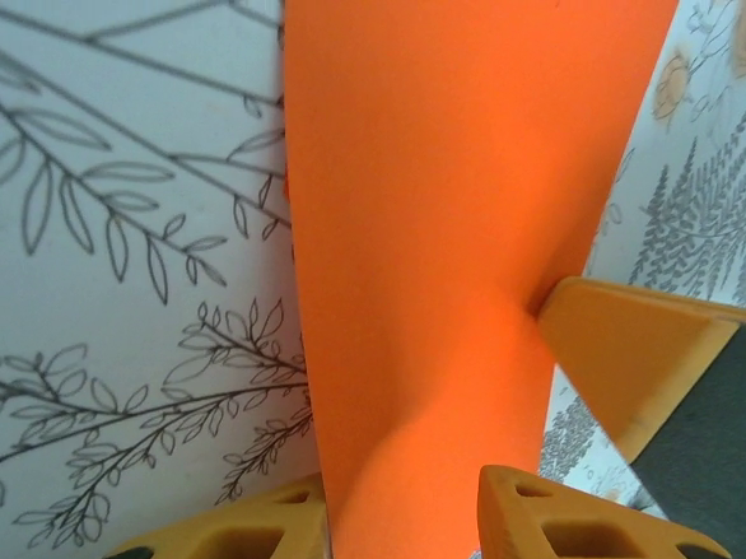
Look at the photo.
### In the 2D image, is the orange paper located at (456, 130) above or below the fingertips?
Above.

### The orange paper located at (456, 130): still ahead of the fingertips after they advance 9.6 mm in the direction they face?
Yes.

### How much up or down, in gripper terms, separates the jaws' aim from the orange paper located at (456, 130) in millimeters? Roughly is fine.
62 mm up.

